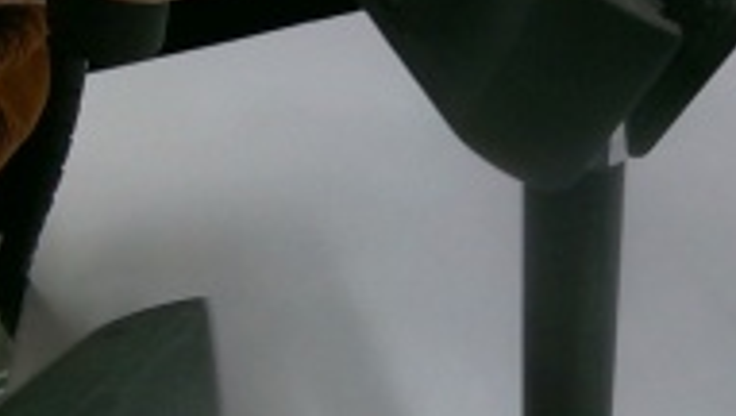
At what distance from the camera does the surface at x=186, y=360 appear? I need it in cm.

About 8.5 cm

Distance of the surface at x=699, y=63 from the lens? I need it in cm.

About 8.6 cm

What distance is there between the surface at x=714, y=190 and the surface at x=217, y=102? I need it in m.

About 0.252 m

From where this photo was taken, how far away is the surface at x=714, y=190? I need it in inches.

About 11.1 in

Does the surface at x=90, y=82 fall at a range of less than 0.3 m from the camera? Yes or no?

No

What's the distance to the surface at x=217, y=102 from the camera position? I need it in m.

About 0.437 m

